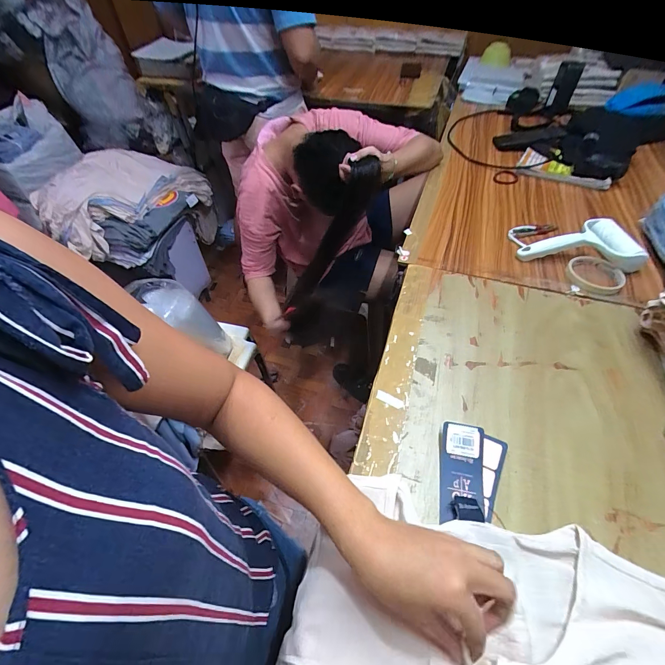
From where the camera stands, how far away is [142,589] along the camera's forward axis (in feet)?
0.507

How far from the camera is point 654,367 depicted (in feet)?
1.483

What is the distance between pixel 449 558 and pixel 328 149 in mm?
795

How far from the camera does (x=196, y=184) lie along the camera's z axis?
1524 mm

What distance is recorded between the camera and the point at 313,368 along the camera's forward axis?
1.515 m

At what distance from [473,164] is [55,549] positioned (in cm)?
99.9

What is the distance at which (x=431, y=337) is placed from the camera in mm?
483

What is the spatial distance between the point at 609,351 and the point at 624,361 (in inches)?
0.79

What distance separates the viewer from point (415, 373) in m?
0.447

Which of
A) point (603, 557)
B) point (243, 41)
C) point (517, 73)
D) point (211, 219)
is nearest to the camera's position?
point (603, 557)

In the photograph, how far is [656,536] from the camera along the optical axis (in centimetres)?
32.9

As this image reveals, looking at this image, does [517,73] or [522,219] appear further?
[517,73]

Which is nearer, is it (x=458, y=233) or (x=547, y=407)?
(x=547, y=407)

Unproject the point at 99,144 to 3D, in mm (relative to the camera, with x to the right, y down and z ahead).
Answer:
(-1485, -1197, 2146)

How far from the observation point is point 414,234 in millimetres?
670

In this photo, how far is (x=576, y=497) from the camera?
1.159 feet

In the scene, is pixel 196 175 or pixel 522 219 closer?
pixel 522 219

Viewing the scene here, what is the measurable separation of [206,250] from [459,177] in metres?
1.441

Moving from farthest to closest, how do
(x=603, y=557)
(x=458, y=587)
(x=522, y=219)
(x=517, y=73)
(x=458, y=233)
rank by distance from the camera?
(x=517, y=73)
(x=522, y=219)
(x=458, y=233)
(x=603, y=557)
(x=458, y=587)

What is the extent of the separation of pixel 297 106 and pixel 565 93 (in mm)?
840

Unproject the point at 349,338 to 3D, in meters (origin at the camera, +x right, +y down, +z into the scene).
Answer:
(0.074, 0.027, 1.496)

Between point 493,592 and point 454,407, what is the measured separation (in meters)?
0.205

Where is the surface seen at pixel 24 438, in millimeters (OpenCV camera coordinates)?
(-125, 43, 137)
